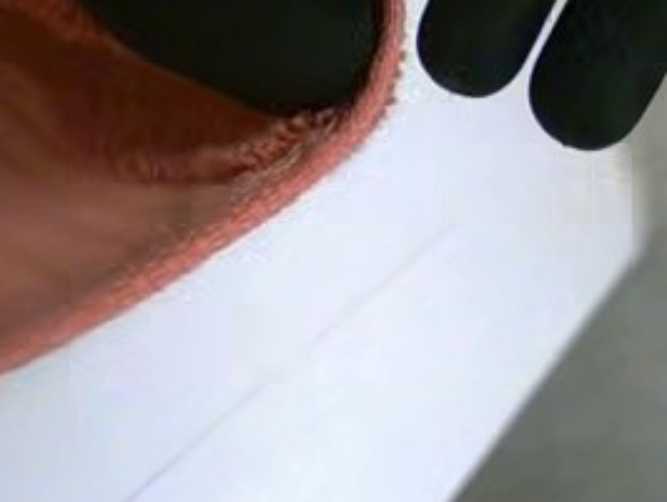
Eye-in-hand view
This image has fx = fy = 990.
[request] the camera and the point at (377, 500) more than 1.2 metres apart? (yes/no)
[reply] No
